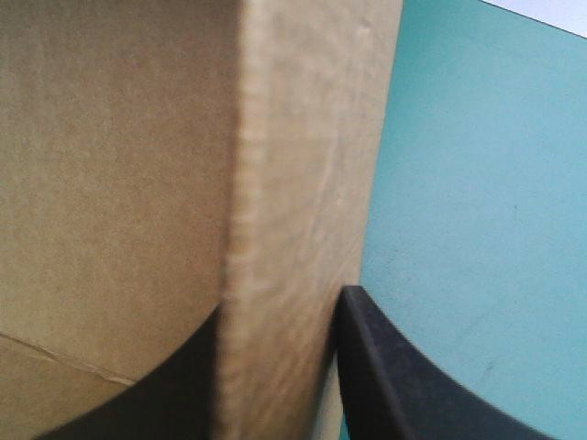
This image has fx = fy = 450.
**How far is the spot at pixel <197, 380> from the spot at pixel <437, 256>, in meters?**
0.375

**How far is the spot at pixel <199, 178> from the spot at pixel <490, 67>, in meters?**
0.432

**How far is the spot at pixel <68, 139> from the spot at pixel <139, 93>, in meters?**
0.034

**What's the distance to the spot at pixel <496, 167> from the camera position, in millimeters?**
446

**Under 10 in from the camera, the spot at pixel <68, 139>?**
Yes.

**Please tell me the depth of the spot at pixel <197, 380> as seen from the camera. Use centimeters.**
7.5

